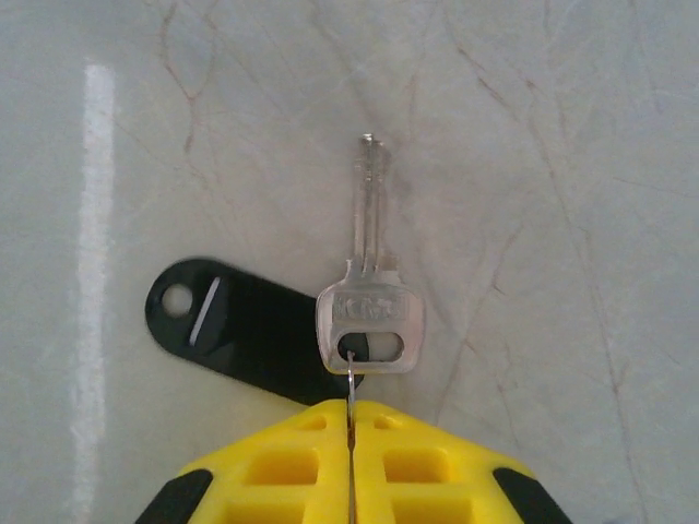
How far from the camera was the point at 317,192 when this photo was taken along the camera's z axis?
0.315ft

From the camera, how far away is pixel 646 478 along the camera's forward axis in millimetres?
102

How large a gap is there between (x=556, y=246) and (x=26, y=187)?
11.9 cm

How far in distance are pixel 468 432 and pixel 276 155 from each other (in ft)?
0.250

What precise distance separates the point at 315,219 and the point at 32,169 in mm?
61

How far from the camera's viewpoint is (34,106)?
9.0cm

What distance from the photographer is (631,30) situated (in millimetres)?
106

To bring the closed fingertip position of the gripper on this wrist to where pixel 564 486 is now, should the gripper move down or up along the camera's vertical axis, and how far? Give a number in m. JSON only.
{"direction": "down", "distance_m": 0.017}

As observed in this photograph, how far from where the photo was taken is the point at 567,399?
0.100 meters

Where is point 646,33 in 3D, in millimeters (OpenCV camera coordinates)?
(76, -58, 107)

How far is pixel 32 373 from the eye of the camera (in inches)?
3.48

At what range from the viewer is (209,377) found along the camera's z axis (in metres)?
0.092

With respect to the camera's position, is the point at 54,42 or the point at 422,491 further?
the point at 54,42

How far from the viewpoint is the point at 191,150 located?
9.3 cm

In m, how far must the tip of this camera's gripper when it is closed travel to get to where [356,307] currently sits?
0.026

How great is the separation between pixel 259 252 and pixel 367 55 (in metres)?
0.052

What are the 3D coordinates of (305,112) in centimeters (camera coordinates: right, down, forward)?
(-0.9, -3.4, 9.6)

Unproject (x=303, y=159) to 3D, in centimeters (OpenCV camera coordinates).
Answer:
(-0.9, -2.3, 9.6)

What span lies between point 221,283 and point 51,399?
0.139ft

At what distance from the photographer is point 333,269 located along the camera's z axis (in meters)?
0.096

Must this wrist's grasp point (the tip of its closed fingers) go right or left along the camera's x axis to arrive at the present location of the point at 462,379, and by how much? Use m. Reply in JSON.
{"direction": "right", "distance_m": 0.025}

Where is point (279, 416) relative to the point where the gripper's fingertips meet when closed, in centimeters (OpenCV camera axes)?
(-1.6, -0.2, 0.1)

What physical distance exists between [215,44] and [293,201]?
3.9 cm

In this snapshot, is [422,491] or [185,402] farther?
[185,402]
